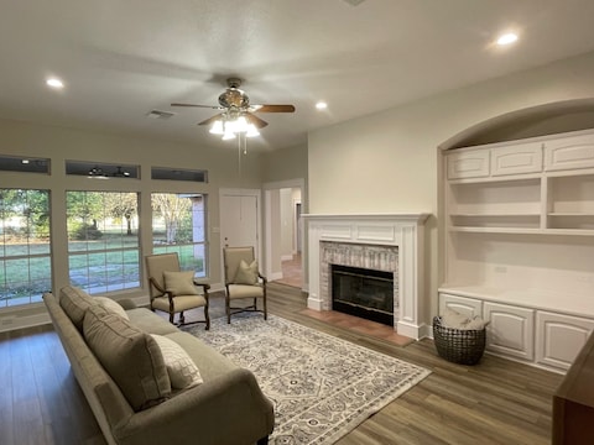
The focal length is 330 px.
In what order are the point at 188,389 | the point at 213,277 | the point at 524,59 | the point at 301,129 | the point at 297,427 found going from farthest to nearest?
the point at 213,277 > the point at 301,129 > the point at 524,59 > the point at 297,427 > the point at 188,389

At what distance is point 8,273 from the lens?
434 centimetres

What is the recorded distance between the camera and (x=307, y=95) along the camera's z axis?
3.82 m

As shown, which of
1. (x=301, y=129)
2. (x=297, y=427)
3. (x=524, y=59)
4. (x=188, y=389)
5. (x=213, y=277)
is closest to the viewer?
(x=188, y=389)

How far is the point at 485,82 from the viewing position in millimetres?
3628

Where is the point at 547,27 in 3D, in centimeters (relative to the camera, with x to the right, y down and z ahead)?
(187, -146, 265)

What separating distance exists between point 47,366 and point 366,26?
432 centimetres

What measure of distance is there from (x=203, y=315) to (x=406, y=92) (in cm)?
405

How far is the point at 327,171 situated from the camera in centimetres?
519

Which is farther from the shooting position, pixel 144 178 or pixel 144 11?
pixel 144 178

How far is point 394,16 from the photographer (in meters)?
2.38

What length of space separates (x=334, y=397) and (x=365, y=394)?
0.27m

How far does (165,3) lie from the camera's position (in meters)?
2.06

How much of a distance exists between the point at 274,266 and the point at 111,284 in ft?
11.1

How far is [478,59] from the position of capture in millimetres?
3127

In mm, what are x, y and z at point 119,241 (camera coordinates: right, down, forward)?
(-3045, 327, 5399)

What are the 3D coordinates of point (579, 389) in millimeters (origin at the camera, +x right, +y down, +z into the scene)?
(1163, 695, 1475)

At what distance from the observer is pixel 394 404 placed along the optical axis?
106 inches

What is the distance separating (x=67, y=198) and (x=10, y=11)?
11.0ft

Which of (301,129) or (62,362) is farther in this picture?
(301,129)

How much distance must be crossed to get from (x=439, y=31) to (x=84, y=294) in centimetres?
354

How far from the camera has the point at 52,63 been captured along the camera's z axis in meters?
2.74

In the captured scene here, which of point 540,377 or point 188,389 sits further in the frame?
point 540,377
